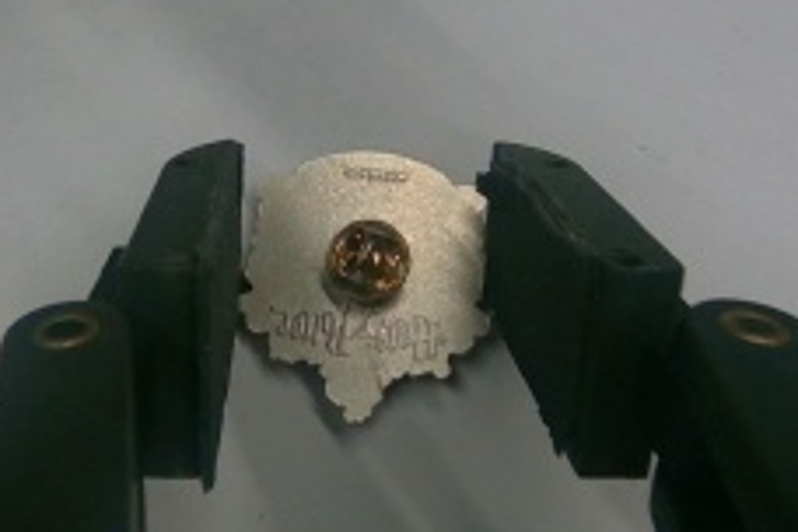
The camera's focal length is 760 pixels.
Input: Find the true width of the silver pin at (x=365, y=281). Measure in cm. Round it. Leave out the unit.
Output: 3
